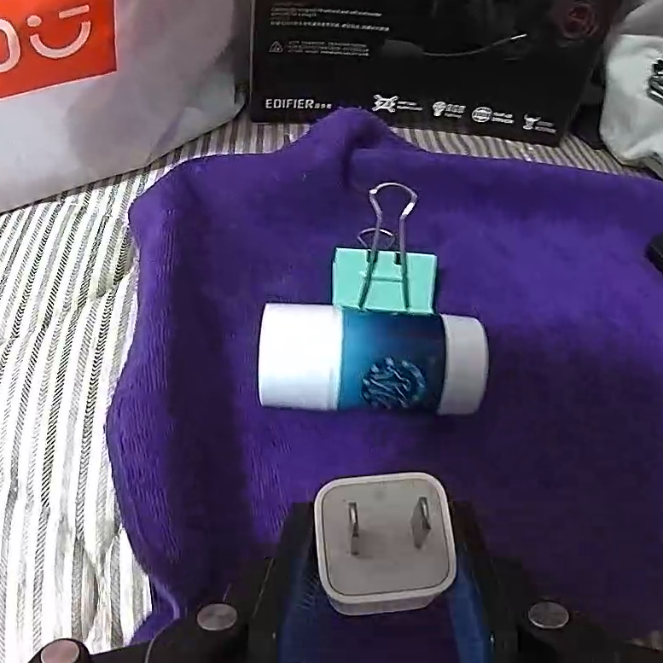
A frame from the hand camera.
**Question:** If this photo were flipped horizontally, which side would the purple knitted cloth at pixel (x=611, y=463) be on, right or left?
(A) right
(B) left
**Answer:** (B)

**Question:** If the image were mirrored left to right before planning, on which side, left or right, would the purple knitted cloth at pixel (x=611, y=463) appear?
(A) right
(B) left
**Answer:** (B)

